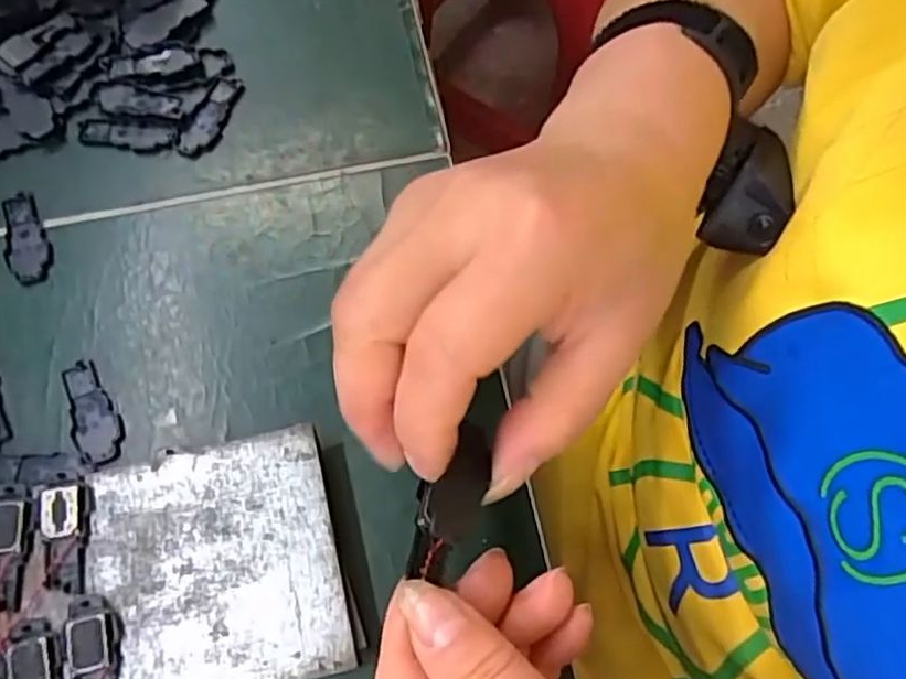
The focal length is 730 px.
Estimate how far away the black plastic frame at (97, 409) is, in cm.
26.4
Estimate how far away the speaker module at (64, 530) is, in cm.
23.3
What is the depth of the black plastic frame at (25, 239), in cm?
28.7
